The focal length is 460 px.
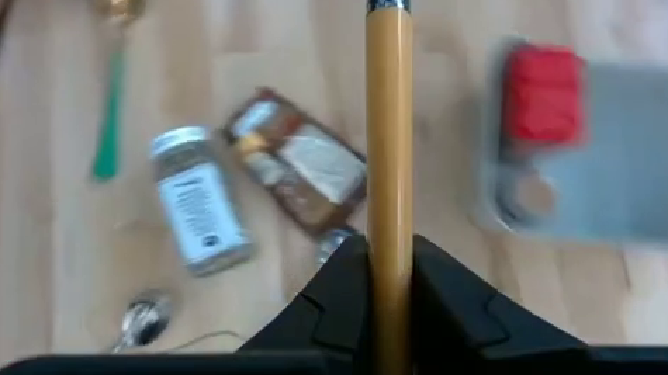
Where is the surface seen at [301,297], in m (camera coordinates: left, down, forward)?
(0.005, 0.018, 0.075)

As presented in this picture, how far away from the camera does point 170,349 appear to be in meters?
0.355

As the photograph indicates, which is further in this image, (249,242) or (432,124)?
(432,124)

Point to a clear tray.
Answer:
(663, 156)

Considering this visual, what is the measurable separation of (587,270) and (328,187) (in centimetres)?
21.9

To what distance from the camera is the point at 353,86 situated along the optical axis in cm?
38.7

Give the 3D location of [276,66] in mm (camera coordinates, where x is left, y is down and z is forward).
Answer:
(49, -103, 391)

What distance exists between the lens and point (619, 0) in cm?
39.8

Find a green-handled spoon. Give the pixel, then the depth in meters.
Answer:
[110, 100], 0.387 meters

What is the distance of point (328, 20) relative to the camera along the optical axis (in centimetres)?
39.8

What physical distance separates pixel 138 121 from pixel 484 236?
0.983 ft

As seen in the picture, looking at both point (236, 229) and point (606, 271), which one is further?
point (606, 271)

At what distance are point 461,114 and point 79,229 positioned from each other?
0.325 m

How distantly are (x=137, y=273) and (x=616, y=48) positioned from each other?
0.447 metres

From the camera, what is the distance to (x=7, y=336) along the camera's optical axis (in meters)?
0.357

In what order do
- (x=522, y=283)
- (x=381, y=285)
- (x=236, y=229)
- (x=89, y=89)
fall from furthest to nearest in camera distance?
(x=89, y=89) > (x=522, y=283) > (x=236, y=229) > (x=381, y=285)

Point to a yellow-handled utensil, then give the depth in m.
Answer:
(388, 143), 0.086 m

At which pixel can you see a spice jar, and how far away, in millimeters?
(198, 200), 330 millimeters

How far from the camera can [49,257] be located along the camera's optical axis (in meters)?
0.366

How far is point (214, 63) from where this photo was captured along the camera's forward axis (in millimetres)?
392

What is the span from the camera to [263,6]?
0.400m

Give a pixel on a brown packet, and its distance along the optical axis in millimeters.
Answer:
[300, 162], 365 millimeters

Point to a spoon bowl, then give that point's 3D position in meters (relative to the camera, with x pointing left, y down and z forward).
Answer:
(144, 319), at (0.140, 0.097, 0.342)
